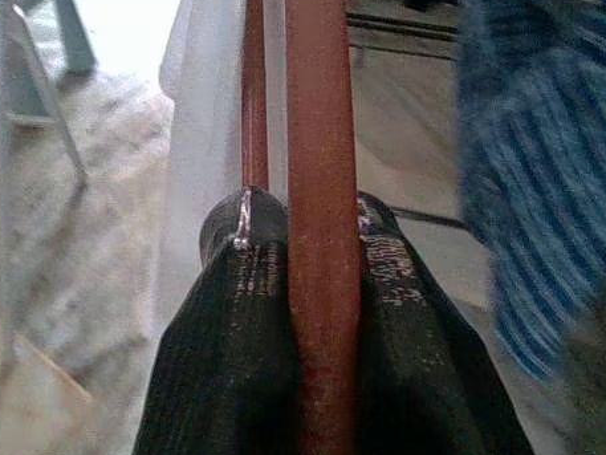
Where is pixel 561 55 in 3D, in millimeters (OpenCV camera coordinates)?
(178, -119, 381)

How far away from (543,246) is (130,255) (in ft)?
2.486

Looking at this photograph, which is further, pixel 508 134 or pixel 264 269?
pixel 508 134

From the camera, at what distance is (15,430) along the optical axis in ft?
2.512

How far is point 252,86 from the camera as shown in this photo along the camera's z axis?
13.7 cm

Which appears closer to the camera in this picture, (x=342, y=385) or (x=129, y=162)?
(x=342, y=385)

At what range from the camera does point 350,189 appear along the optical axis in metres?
0.067

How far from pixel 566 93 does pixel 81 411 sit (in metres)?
0.750

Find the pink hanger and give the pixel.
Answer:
[317, 117]

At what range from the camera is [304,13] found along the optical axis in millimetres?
74

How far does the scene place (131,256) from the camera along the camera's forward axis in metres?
0.987

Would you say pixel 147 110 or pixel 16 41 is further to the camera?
pixel 147 110

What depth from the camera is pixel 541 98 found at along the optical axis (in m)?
0.385

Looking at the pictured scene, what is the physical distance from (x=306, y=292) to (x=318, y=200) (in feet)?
0.036

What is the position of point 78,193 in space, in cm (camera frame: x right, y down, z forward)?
(-46.0, -7.0, 107.6)

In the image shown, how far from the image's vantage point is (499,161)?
425 millimetres

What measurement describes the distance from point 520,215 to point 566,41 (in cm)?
12.8

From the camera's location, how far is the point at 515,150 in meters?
0.405
